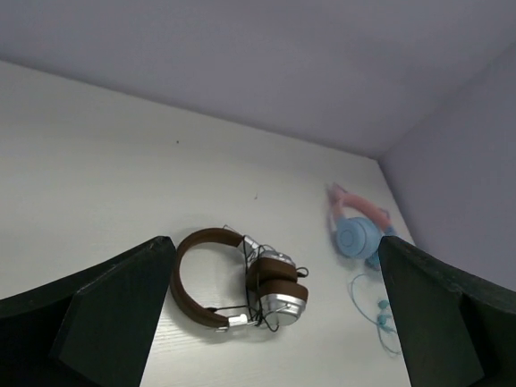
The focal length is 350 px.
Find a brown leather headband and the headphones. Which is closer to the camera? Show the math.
Brown leather headband: pixel (199, 315), depth: about 45.6 cm
Headphones: pixel (271, 277), depth: about 51.2 cm
Comparison: 45.6 < 51.2
Closer to the camera: brown leather headband
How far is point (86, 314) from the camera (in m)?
0.088
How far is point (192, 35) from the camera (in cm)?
56.7
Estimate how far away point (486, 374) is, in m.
0.071
